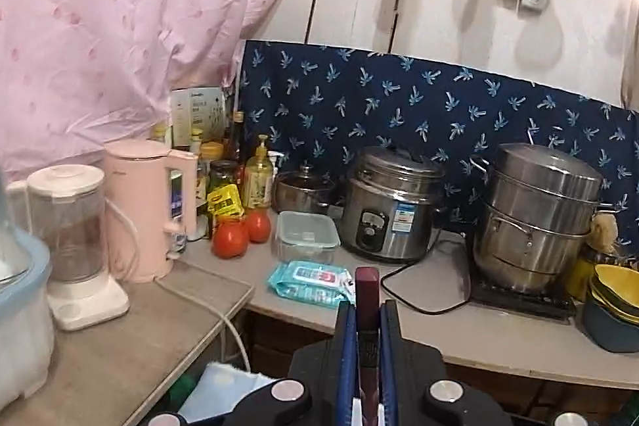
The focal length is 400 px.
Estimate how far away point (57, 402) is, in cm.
35.7
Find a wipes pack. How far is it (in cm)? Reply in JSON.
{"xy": [311, 283], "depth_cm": 78.8}
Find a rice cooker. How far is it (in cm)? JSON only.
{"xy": [393, 208], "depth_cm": 96.6}
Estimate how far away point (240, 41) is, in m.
1.186
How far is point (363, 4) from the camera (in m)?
1.214
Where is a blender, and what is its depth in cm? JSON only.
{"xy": [75, 233], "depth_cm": 50.3}
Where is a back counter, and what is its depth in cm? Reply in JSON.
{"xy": [531, 339], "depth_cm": 79.5}
